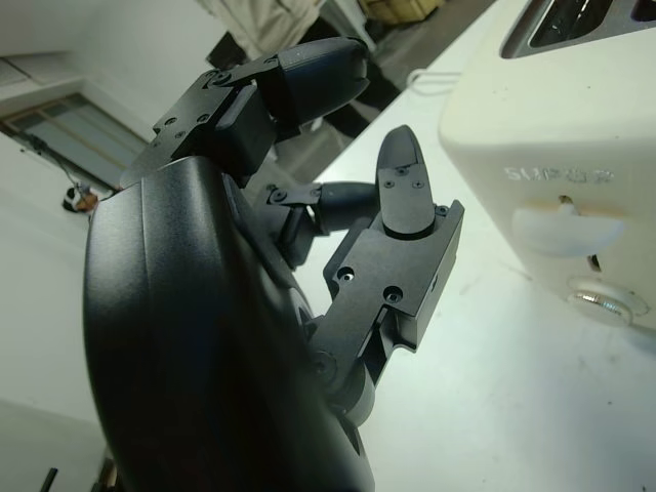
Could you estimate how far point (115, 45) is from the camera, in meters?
3.016
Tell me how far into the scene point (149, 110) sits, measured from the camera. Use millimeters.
3368
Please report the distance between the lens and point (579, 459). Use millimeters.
160
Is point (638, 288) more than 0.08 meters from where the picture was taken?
Yes.
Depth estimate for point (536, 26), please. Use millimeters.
145
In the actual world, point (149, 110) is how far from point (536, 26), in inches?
158.0
